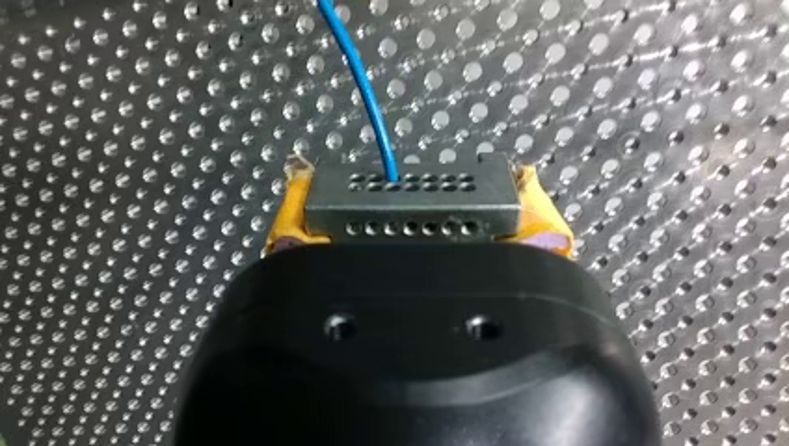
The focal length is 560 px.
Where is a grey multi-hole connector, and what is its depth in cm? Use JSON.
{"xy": [451, 201], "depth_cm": 11.3}
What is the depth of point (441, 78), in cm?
28.5
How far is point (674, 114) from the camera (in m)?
0.268
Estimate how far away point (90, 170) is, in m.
0.347
